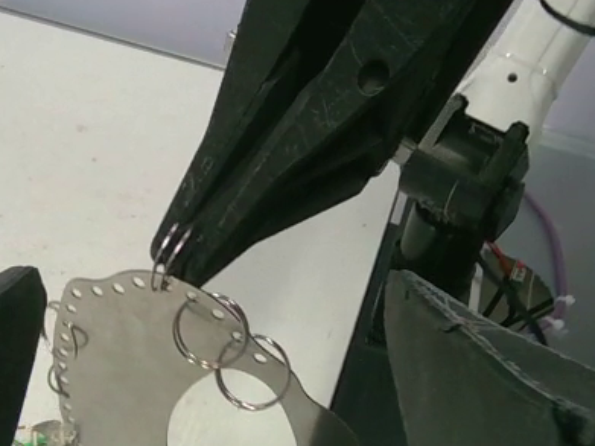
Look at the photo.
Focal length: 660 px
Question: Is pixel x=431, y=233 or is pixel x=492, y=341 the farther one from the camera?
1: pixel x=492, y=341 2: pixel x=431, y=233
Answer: 2

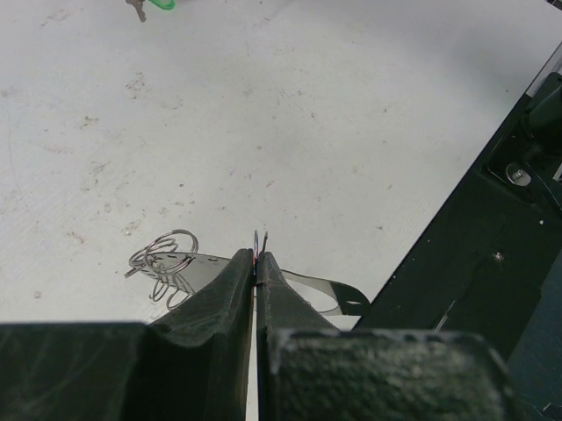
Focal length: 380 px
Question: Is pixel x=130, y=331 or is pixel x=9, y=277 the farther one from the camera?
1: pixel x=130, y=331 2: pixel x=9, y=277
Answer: 2

